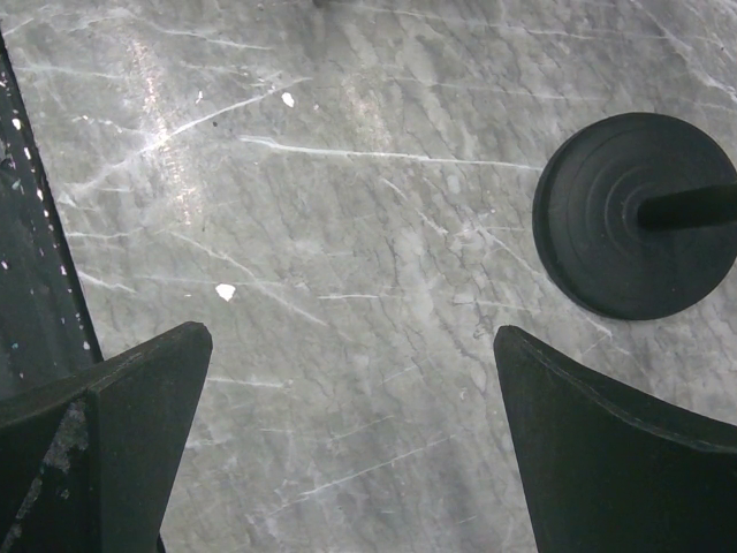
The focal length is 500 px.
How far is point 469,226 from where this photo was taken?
0.880 feet

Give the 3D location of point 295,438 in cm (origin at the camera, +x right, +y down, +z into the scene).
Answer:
(-3.9, 8.6, 26.7)

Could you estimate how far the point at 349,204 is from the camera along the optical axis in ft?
0.87

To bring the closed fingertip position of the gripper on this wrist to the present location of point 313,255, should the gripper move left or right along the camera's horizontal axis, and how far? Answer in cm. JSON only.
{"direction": "left", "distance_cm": 2.3}

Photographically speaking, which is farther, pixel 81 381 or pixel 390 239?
pixel 390 239

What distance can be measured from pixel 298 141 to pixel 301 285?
7.6cm

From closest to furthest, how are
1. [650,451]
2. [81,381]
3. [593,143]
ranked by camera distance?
[650,451] < [81,381] < [593,143]

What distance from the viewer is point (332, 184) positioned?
265 millimetres

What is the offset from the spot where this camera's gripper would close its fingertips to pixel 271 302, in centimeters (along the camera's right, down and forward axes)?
(-4.6, -0.4, 11.6)

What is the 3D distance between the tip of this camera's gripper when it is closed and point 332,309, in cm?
11.8

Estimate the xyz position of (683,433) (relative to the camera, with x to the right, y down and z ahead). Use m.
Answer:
(0.044, 0.022, 0.070)

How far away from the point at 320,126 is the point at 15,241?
0.17 meters

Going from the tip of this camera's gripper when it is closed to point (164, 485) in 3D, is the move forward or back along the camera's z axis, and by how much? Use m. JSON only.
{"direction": "back", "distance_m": 0.029}

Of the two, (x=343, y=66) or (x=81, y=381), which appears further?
(x=343, y=66)

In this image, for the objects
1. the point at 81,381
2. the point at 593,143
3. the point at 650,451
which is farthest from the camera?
the point at 593,143

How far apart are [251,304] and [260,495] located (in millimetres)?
103

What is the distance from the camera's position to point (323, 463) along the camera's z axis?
0.27 m

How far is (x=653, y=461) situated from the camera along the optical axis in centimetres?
6.7

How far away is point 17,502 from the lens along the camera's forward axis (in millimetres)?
71

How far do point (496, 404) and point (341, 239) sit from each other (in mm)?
123

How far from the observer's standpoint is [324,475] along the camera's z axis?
0.880ft

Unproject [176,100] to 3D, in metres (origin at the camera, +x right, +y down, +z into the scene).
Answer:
(-0.101, -0.093, 0.262)

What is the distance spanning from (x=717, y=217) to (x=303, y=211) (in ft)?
0.61

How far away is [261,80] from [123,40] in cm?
7.5

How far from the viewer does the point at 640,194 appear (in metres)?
0.26

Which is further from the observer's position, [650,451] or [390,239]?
[390,239]

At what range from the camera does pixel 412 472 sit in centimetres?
27.0
